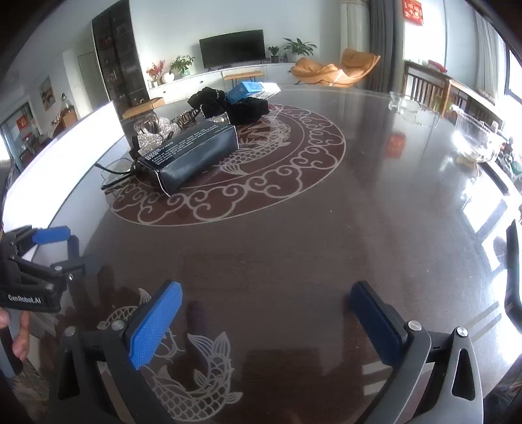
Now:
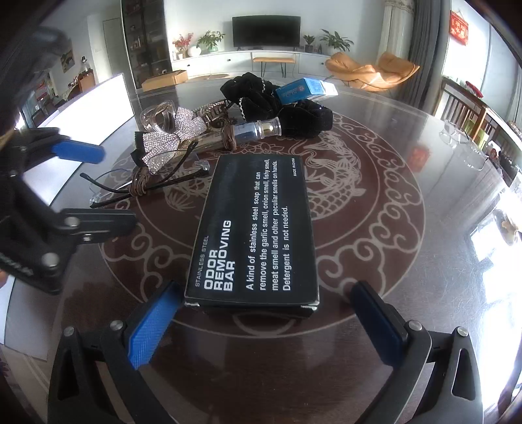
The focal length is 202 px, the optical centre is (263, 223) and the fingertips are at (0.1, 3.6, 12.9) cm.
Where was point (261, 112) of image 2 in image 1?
[216, 111]
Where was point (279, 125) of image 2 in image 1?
[227, 116]
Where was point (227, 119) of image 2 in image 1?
[194, 122]
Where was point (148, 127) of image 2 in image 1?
[140, 132]
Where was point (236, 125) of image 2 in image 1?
[199, 123]
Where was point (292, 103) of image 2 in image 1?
[237, 101]
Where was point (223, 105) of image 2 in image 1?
[191, 113]
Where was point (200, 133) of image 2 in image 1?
[176, 132]
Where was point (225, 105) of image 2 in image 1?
[193, 114]
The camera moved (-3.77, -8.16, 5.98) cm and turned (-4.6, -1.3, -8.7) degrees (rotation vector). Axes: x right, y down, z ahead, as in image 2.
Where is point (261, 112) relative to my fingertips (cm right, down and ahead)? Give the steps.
In image 1: (216, 111)
Lens distortion: too large to triangulate
Estimated depth ≈ 19.5 cm
Right of the camera ≈ -0.2 cm
Down from the camera ≈ -12.1 cm
From the fingertips = (right, down, depth) − fingertips = (-0.2, -12.1, 19.5) − (0.1, 3.6, 12.9) = (-0.3, -15.7, 6.6) cm
Between the fingers? no
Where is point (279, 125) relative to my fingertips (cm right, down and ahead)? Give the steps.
In image 1: (227, 116)
Lens distortion: too large to triangulate
Estimated depth ≈ 19.4 cm
Right of the camera ≈ 1.7 cm
Down from the camera ≈ -10.4 cm
From the fingertips = (right, down, depth) − fingertips = (1.7, -10.4, 19.4) − (0.1, 3.6, 12.9) = (1.6, -14.0, 6.5) cm
Between the fingers? no
